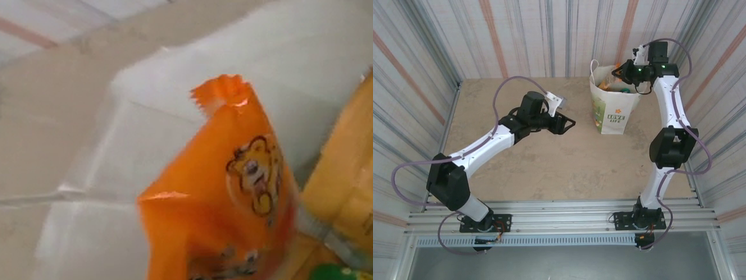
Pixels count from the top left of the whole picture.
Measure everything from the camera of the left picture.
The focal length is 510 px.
what depth is point (42, 130) at
In inches, please. A rough figure will do. Leave out the unit. 26
From where this photo was taken, how far away is point (307, 177) (inches)? A rough figure will do. Leave out the unit. 8
In this picture, how far from the camera is point (354, 118) (inches)? A rough figure will do. Leave out the unit. 7
Point (53, 217) nearer to the lens than point (250, 41)? Write 1 for yes and 0 for no. 0
What's the camera depth reading for point (39, 32) (inches)? A rough figure will do. Leave out the unit. 26
Give the depth of point (21, 60) relative to the camera. In inches, please. A rough figure will do. Leave out the unit. 30
